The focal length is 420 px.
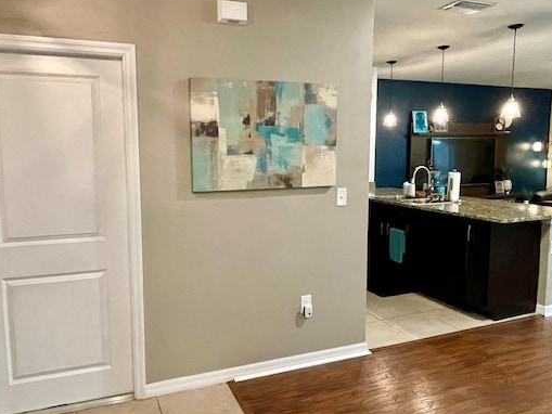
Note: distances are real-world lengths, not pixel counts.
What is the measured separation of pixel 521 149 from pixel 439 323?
6003 millimetres

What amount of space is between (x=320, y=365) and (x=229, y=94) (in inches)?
74.2

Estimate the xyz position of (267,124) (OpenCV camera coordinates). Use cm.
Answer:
(-5, -51, 255)

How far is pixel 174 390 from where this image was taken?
2566mm

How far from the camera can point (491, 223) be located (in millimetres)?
3542

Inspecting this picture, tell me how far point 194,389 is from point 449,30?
3.87 meters

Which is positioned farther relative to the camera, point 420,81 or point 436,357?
point 420,81

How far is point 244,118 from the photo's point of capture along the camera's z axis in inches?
98.1

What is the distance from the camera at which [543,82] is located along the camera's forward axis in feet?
25.1

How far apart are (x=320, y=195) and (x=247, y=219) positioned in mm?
527

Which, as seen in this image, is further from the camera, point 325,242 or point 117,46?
point 325,242

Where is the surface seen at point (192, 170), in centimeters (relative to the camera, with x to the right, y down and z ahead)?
(-49, -21, 243)

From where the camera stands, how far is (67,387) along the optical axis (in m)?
2.39

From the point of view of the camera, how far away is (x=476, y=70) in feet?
20.7

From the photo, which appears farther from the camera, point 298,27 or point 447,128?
point 447,128

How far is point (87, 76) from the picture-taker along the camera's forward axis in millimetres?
2206

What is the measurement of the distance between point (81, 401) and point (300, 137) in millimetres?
2032

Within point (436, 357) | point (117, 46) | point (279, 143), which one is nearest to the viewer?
point (117, 46)

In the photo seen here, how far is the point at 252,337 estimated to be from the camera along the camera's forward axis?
275 cm

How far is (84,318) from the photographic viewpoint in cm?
238

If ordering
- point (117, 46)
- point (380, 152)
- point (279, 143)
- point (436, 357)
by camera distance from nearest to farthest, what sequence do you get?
point (117, 46)
point (279, 143)
point (436, 357)
point (380, 152)

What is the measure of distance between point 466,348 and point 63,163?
3019 millimetres

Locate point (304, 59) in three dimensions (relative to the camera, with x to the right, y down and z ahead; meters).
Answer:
(0.18, -0.94, 2.64)
